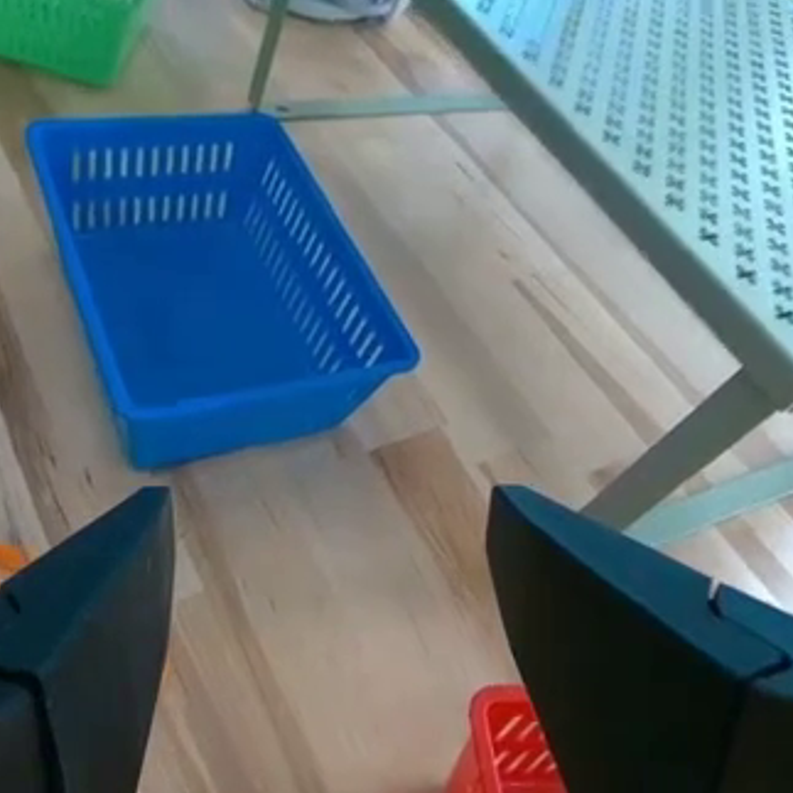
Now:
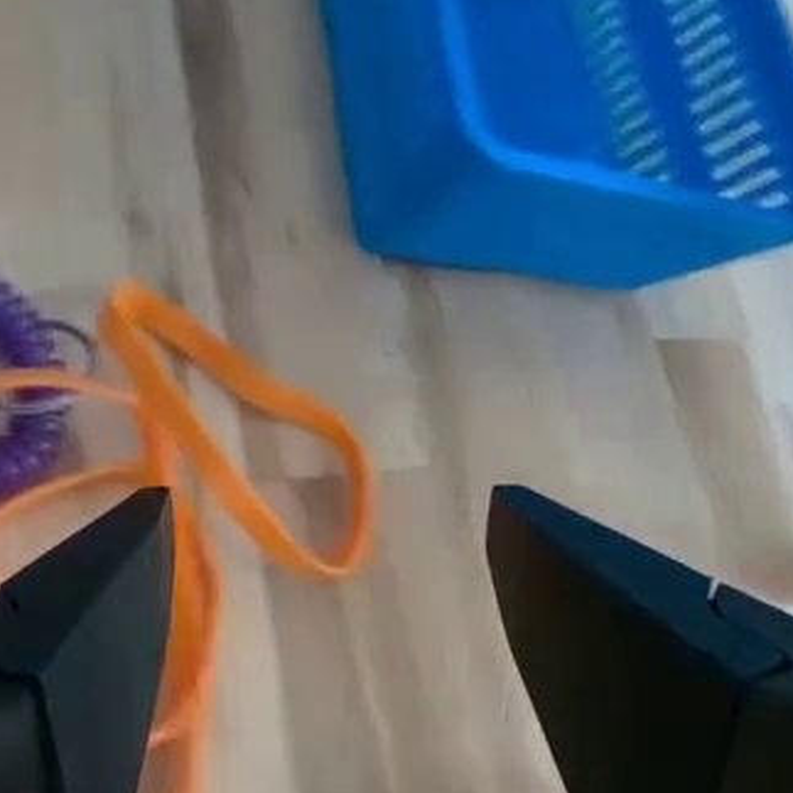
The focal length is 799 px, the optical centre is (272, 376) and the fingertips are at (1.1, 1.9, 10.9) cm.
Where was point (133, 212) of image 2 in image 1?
out of view
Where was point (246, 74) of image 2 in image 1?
[39, 388]
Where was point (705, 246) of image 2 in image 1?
[347, 396]
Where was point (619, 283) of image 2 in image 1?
[321, 427]
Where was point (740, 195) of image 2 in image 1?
[362, 352]
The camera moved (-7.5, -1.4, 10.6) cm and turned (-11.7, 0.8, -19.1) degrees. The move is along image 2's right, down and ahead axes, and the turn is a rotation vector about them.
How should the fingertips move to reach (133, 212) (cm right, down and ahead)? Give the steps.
Same point in image 1: out of view, so can't triangulate
Estimated depth ~ 17.0 cm
Right of the camera = (x - centre x) * depth / focal length = (133 - 272) * 17.0 / 799 = -3.0 cm
Down from the camera = (y - centre y) * depth / focal length = (212 - 376) * 17.0 / 799 = -3.5 cm
From the fingertips = (right, down, depth) - fingertips = (-3.0, -3.5, 17.0) - (1.1, 1.9, 10.9) = (-4.1, -5.4, 6.1) cm
Between the fingers? no
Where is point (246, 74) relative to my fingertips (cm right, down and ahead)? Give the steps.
Same point in image 1: (39, 388)
Lens distortion: small
Without the rotation = (39, 388) rotated by (11.7, -0.8, 19.1) degrees = (57, 144)
Parallax in x = 57 - 246 = -189 px
Pixels from centre = 57 - 272 = -215 px
Depth = (focal length * move right - pixels from centre * move ahead) / parallax = (799 * (-7.5) - (-215) * 10.6) / (-189) = (-5992.5 - (-2279)) / (-189) = -3713.5 / (-189) = 19.6 cm
Right of the camera = (x - centre x) * depth / focal length = (246 - 272) * 19.6 / 799 = -0.6 cm
Down from the camera = (y - centre y) * depth / focal length = (74 - 376) * 19.6 / 799 = -7.4 cm
From the fingertips = (right, down, depth) - fingertips = (-0.6, -7.4, 19.6) - (1.1, 1.9, 10.9) = (-1.7, -9.3, 8.7) cm
Between the fingers? no
